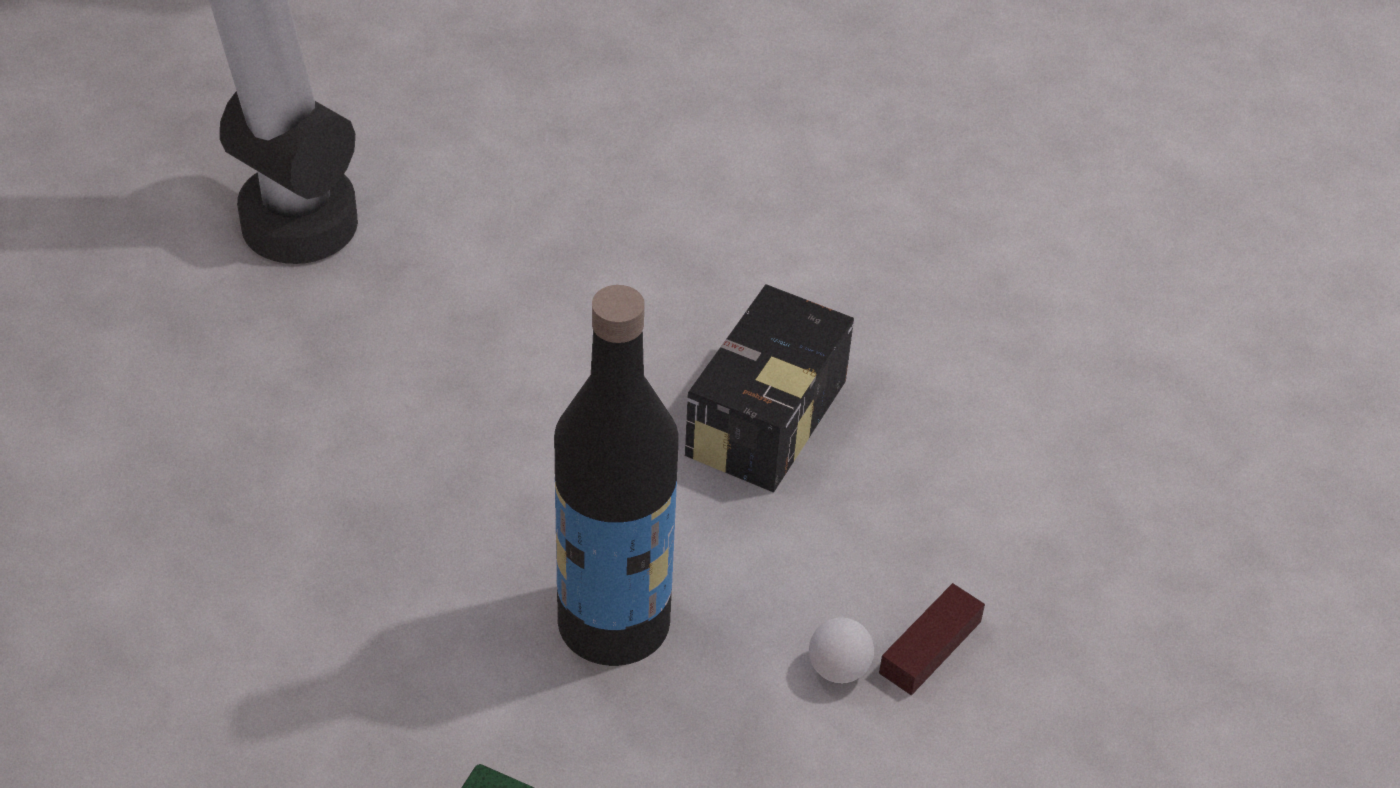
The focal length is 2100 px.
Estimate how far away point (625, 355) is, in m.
1.21
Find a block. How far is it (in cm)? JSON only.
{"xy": [931, 639], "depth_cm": 139.1}
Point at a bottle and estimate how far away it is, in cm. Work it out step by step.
Location: (615, 496)
Edge pixels: (555, 475), (676, 475)
Apparent span = 676 − 555 = 121 px
Actual span ≈ 7.4 cm
Distance = focal length × actual span ÷ apparent span = 2100 × 7.4 ÷ 121 = 128.4 cm
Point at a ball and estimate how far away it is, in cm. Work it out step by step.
Location: (841, 650)
Edge pixels: (809, 650), (873, 650)
Apparent span = 873 − 809 = 64 px
Actual span ≈ 4.2 cm
Distance = focal length × actual span ÷ apparent span = 2100 × 4.2 ÷ 64 = 137.8 cm
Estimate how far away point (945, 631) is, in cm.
139.6
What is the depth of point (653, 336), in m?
1.60
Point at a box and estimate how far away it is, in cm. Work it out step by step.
Location: (768, 387)
Edge pixels: (714, 467), (819, 305)
Apparent span = √((819 − 714)² + (467 − 305)²) = 193 px
Actual span ≈ 14.1 cm
Distance = focal length × actual span ÷ apparent span = 2100 × 14.1 ÷ 193 = 153.4 cm
